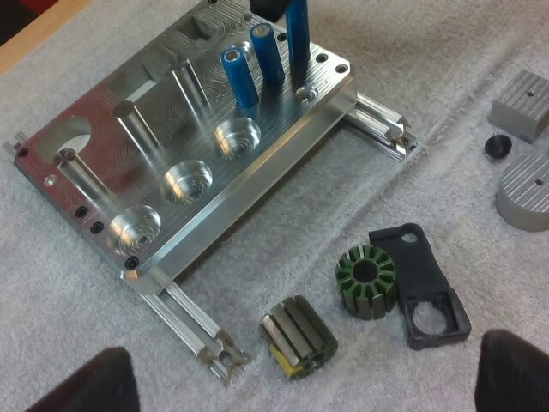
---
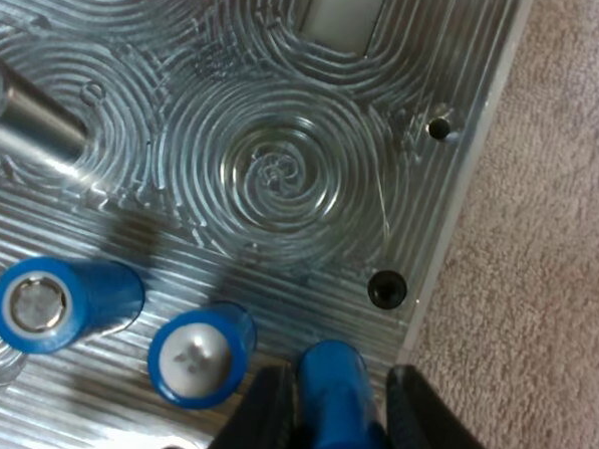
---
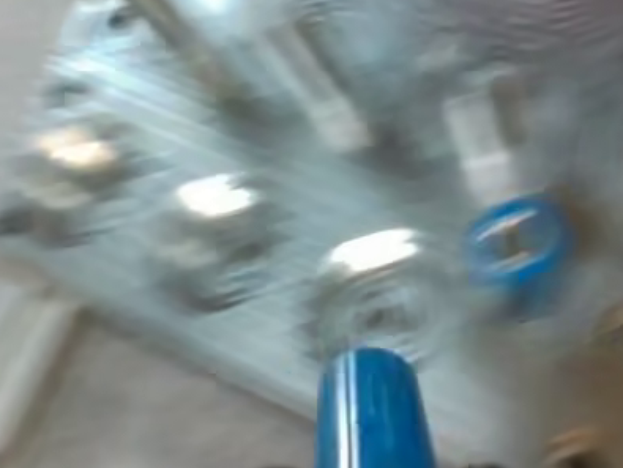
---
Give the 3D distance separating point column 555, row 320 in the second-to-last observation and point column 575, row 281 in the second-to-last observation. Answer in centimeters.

Approx. 1.6 cm

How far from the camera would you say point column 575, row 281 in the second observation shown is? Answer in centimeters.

Approx. 22.1 cm

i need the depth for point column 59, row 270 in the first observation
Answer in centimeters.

Approx. 44.7 cm

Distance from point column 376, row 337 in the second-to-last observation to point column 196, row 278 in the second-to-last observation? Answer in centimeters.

Approx. 5.0 cm

